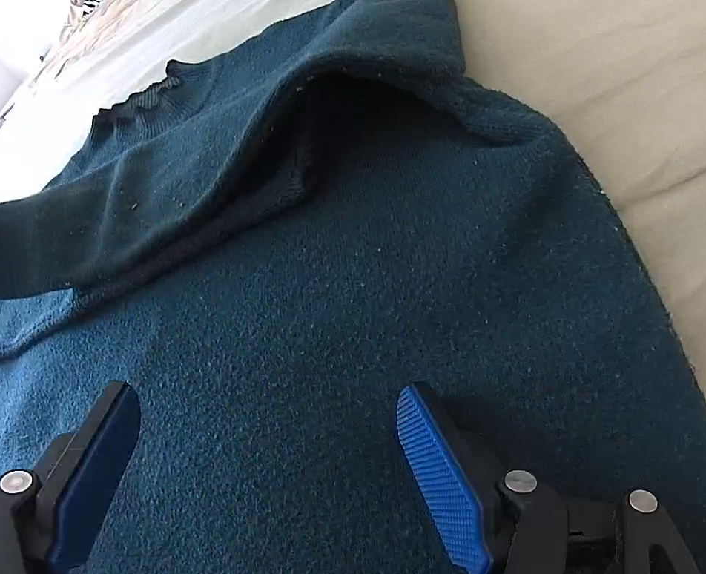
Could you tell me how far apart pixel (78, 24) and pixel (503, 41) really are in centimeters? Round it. 161
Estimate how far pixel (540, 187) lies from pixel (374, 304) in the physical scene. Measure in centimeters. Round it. 7
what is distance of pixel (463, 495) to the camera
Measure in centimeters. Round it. 9
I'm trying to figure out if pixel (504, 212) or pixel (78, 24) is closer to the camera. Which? pixel (504, 212)
